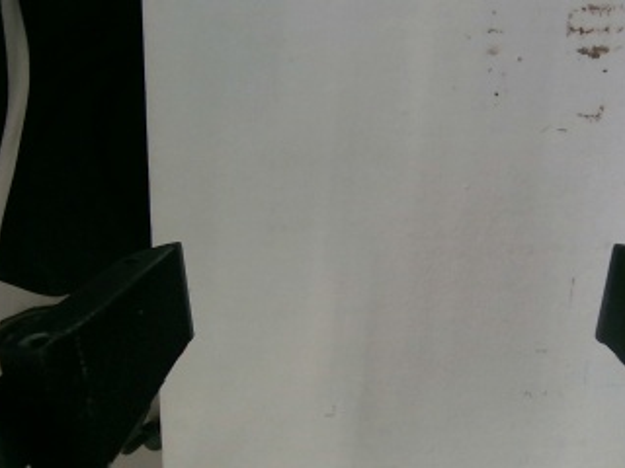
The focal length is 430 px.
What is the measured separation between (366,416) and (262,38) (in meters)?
0.217

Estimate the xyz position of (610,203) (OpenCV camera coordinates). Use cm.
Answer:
(16.5, -1.7, 21.9)

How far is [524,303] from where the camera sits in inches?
9.05

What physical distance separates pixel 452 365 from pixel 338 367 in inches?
2.57

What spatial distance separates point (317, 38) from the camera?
221 mm

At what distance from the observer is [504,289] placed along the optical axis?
230mm

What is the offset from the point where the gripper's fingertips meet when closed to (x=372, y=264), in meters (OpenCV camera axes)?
(0.014, 0.010, 0.123)

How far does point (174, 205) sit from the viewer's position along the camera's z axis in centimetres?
23.8

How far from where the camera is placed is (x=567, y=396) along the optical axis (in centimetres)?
23.5

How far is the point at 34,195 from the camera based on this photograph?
356 millimetres

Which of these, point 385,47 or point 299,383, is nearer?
point 385,47

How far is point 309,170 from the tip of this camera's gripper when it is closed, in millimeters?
127

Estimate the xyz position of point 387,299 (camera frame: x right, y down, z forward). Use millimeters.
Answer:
(43, 37, 235)

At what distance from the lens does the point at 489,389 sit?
23.8 centimetres

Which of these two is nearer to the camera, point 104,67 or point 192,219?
point 192,219

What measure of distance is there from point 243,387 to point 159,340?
177 mm

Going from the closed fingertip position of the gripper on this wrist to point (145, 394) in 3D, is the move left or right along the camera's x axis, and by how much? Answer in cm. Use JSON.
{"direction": "left", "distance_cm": 5.0}

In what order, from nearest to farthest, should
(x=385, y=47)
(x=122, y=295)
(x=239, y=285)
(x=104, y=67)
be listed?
(x=122, y=295) → (x=385, y=47) → (x=239, y=285) → (x=104, y=67)

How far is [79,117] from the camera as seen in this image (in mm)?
344

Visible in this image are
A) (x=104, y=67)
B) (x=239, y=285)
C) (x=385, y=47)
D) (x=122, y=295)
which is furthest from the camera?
(x=104, y=67)

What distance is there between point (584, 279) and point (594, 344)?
3.9cm

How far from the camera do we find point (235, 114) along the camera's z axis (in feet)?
0.751

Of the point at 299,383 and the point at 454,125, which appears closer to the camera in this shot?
the point at 454,125

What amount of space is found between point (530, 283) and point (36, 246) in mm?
374

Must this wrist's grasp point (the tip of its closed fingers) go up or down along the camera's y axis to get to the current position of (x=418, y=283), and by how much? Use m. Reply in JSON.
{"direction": "down", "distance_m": 0.021}

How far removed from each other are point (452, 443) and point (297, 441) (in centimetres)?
9.1

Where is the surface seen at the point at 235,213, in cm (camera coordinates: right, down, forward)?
(-4.1, -1.1, 23.6)
